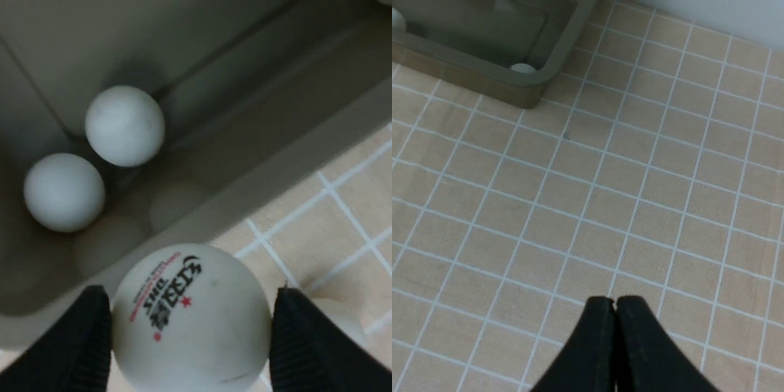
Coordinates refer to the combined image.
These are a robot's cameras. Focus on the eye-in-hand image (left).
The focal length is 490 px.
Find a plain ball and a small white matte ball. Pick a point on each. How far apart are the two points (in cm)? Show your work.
Plain ball: pixel (63, 191), depth ≈ 23.9 cm
Small white matte ball: pixel (190, 322), depth ≈ 10.2 cm
Gap across the image ≈ 6.6 cm
Depth gap = 23.9 − 10.2 = 13.7 cm
Total distance = √(gap across the image² + depth gap²) = √(6.6² + 13.7²) = 15.2 cm
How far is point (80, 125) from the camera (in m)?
0.27
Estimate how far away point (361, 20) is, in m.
0.27
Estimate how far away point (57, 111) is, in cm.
27.1
